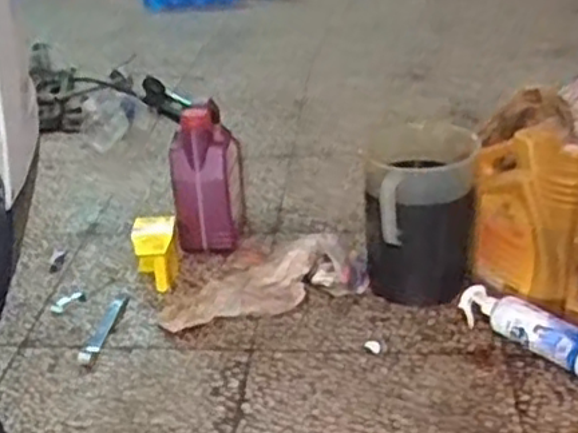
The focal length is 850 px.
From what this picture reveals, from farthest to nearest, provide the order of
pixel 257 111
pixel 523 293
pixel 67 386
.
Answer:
1. pixel 257 111
2. pixel 523 293
3. pixel 67 386

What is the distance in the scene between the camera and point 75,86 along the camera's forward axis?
2331 mm

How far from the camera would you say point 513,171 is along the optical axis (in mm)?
1338

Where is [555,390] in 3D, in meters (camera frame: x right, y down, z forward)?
(0.371, 0.244, 1.211)

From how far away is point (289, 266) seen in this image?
4.699ft

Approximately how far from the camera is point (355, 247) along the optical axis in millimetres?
1529

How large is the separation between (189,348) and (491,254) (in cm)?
50.5

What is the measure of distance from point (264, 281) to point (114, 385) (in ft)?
1.041

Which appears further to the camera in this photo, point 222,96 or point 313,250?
point 222,96

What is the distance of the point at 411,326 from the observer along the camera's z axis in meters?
1.361

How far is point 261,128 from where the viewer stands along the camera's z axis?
1.926 metres

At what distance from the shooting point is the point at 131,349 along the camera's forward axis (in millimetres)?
1321

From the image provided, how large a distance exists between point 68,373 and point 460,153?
0.752 meters

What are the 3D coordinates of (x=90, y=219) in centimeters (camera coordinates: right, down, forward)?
(-40.7, 0.7, 171.2)

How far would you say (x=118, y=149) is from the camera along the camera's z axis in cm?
212.8

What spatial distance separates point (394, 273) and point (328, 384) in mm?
295

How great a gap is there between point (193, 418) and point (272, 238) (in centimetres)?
51.9

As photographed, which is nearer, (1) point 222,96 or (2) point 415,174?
(2) point 415,174

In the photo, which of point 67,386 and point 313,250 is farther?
point 313,250

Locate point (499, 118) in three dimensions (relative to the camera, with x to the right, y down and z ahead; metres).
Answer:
(0.338, -0.158, 1.400)

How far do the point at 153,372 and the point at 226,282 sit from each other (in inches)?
9.69

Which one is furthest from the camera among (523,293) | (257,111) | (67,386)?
(257,111)

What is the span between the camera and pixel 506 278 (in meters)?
1.383
